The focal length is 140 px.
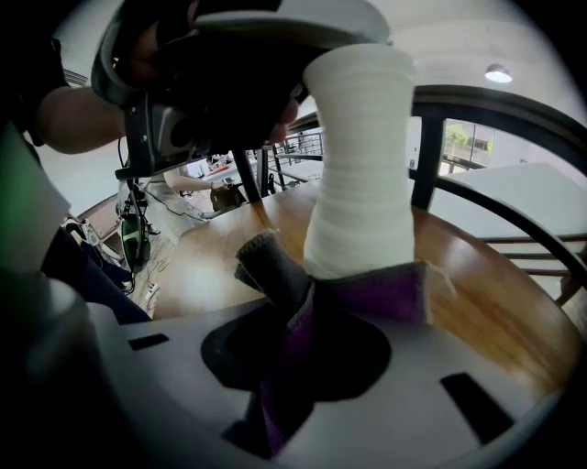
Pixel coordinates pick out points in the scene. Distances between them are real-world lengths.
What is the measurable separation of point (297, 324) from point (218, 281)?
0.649 ft

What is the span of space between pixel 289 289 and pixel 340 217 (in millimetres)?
55

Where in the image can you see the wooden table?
[494,293]

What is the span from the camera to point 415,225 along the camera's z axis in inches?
9.03

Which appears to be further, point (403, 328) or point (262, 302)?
point (262, 302)

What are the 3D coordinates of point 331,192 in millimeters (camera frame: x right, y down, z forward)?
(19, -22, 74)

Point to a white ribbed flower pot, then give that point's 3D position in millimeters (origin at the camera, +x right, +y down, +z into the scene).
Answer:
(359,164), at (29, -31, 56)

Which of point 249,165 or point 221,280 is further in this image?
point 249,165

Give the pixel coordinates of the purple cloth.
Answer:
(367, 293)

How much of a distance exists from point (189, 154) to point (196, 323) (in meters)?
0.110

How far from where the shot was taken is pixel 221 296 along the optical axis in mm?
191

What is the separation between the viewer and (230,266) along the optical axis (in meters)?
0.241

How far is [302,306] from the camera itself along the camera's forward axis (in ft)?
0.281

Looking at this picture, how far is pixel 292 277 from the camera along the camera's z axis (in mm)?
88

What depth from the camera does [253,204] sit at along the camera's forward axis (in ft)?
1.509

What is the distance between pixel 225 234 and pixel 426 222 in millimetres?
473

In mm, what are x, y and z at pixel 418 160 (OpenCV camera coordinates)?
(333, -198, 281)

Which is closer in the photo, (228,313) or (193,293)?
(228,313)

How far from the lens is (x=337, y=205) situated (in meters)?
0.074

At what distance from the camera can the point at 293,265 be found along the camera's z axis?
9.2cm
